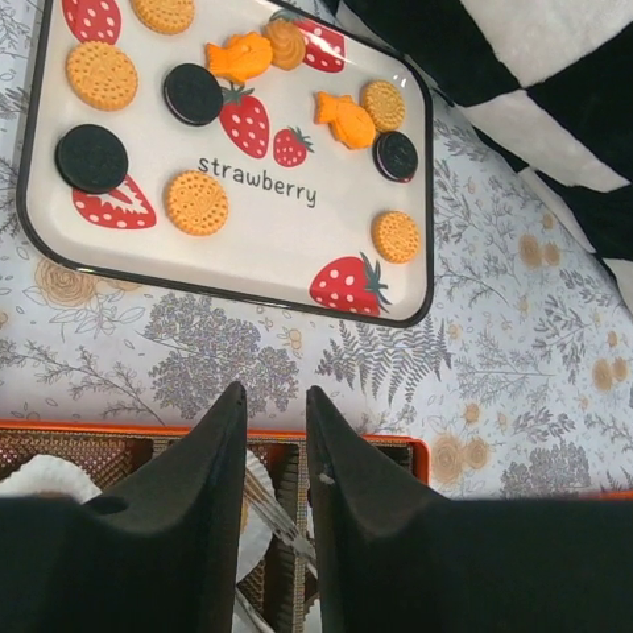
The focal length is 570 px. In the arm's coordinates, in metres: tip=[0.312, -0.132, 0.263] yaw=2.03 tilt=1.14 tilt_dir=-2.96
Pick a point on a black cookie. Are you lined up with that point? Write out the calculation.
Black cookie: pixel (91, 157)
Spot straight below the gripper: (79, 414)
Error right in the picture ≈ -0.006 m, ignoring height (the point only appears right of the landing spot because of the viewpoint)
Error up in the picture ≈ 0.170 m
Picture right, in the arm's axes = (cos(yaw), sin(yaw)) = (cos(2.03), sin(2.03)) = (-0.443, 0.896)
Picture up, in the arm's axes = (-sin(yaw), cos(yaw)) = (-0.896, -0.443)
Move = error right × picture right + error up × picture up = -0.006 × (-0.443, 0.896) + 0.170 × (-0.896, -0.443) = (-0.150, -0.081) m
Goal = tip + move = (0.312, -0.132) + (-0.150, -0.081) = (0.162, -0.213) m
Distance to move = √((-0.150)² + (-0.081)²) = 0.170 m
Lined up (within 0.02 m)? 0.170 ≥ 0.02, so no
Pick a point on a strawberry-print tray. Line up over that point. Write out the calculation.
Strawberry-print tray: pixel (289, 256)
Spot straight below the gripper: (79, 414)
Error right in the picture ≈ 0.156 m
Error up in the picture ≈ 0.129 m
Picture right, in the arm's axes = (cos(yaw), sin(yaw)) = (cos(2.03), sin(2.03)) = (-0.443, 0.896)
Picture up, in the arm's axes = (-sin(yaw), cos(yaw)) = (-0.896, -0.443)
Move = error right × picture right + error up × picture up = 0.156 × (-0.443, 0.896) + 0.129 × (-0.896, -0.443) = (-0.185, 0.083) m
Goal = tip + move = (0.312, -0.132) + (-0.185, 0.083) = (0.127, -0.049) m
Distance to move = √((-0.185)² + 0.083²) = 0.203 m
Lined up already (within 0.02 m)? 0.203 ≥ 0.02, so no
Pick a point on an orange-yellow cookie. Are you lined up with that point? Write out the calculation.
Orange-yellow cookie: pixel (103, 78)
Spot straight below the gripper: (79, 414)
Error right in the picture ≈ -0.002 m
Error up in the picture ≈ 0.232 m
Picture right, in the arm's axes = (cos(yaw), sin(yaw)) = (cos(2.03), sin(2.03)) = (-0.443, 0.896)
Picture up, in the arm's axes = (-sin(yaw), cos(yaw)) = (-0.896, -0.443)
Move = error right × picture right + error up × picture up = -0.002 × (-0.443, 0.896) + 0.232 × (-0.896, -0.443) = (-0.207, -0.105) m
Goal = tip + move = (0.312, -0.132) + (-0.207, -0.105) = (0.105, -0.237) m
Distance to move = √((-0.207)² + (-0.105)²) = 0.232 m
Lined up (within 0.02 m)? 0.232 ≥ 0.02, so no
